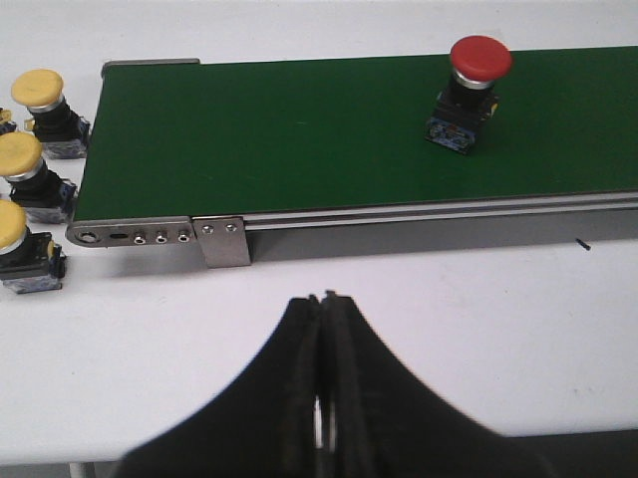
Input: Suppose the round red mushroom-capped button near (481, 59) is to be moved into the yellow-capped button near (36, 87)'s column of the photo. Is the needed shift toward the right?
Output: no
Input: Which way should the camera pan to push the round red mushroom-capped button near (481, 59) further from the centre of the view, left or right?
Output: left
